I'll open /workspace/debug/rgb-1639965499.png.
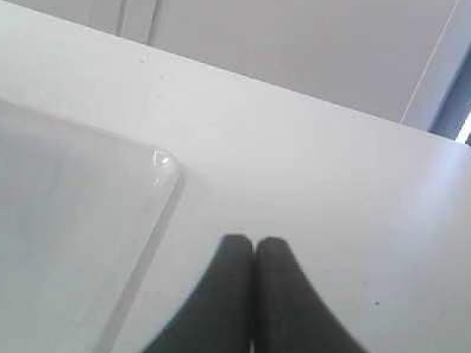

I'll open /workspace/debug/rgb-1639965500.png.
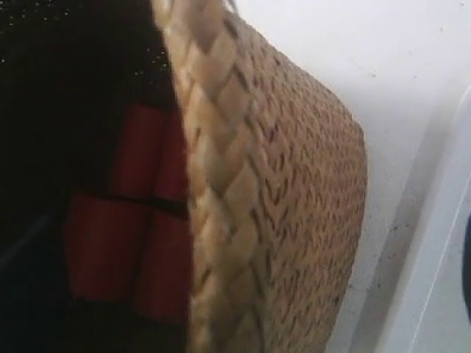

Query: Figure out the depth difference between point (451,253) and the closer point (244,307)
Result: Approximately 20.7 centimetres
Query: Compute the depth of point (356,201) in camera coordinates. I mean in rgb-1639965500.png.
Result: Approximately 28.7 centimetres
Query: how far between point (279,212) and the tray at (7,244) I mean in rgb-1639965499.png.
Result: Approximately 21.4 centimetres
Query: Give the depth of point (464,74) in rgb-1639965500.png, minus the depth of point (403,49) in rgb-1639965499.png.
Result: -40.6 centimetres
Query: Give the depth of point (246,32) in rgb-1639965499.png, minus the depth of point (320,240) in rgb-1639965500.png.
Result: 52.8 centimetres
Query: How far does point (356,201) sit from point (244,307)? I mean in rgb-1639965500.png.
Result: Approximately 20.0 centimetres
